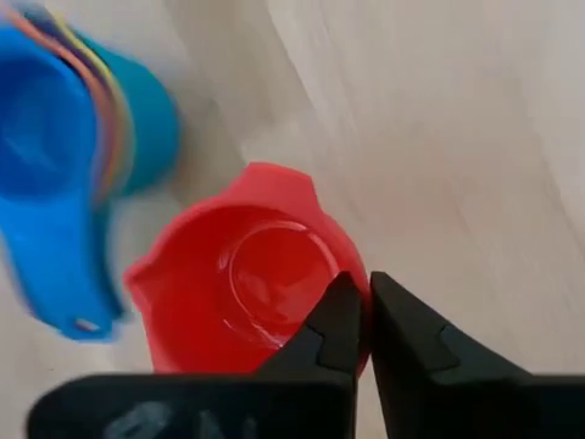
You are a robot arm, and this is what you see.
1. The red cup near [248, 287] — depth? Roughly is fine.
The red cup near [248, 287] sits about 13cm away.
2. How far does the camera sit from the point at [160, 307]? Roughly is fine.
It's about 11cm away.
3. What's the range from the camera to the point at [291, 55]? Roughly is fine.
20cm, roughly.
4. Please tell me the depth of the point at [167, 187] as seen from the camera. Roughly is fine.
Approximately 22cm.
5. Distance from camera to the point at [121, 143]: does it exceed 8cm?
yes
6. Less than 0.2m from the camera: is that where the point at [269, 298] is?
yes
